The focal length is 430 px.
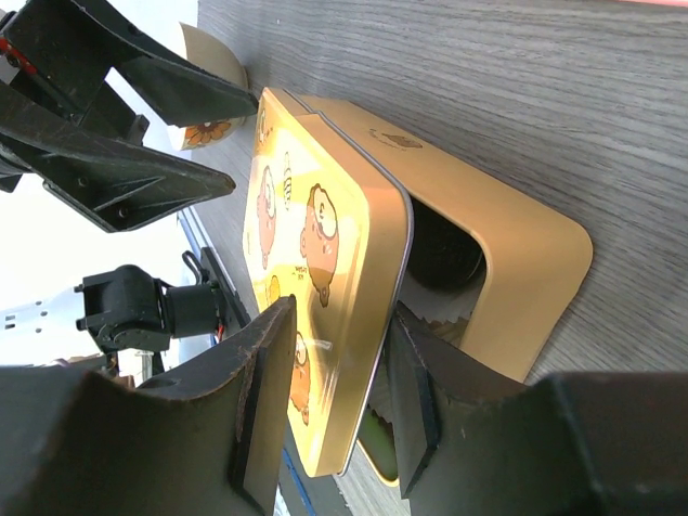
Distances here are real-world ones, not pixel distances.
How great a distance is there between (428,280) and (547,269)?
0.07 m

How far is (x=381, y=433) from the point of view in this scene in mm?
187

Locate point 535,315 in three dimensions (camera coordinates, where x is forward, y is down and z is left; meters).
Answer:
(0.139, 0.019, -0.063)

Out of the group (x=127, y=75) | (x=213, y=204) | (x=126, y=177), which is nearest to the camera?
(x=126, y=177)

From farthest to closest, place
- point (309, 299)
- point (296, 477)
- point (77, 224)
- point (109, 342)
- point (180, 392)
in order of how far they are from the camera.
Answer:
point (77, 224), point (109, 342), point (296, 477), point (309, 299), point (180, 392)

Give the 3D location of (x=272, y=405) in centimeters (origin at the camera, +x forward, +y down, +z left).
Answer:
(10.6, 3.7, 1.8)

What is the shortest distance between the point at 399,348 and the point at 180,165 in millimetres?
179

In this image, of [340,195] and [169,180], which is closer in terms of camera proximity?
[340,195]

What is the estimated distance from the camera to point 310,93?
306 millimetres

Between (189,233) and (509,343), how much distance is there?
64.5cm

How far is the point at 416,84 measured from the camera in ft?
0.69

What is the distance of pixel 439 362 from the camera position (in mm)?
88

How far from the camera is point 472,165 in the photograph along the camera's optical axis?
183 millimetres

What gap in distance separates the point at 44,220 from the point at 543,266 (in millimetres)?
772

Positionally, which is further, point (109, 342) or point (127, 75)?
point (109, 342)

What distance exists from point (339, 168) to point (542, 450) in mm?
103

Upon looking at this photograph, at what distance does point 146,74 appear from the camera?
26.3 cm

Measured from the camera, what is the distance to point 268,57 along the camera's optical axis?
368mm

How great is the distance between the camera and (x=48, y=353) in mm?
427

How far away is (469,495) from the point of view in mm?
58

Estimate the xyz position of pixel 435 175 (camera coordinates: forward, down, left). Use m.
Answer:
(0.156, -0.031, -0.034)

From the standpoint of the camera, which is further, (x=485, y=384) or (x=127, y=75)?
(x=127, y=75)

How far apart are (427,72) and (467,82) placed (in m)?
0.03
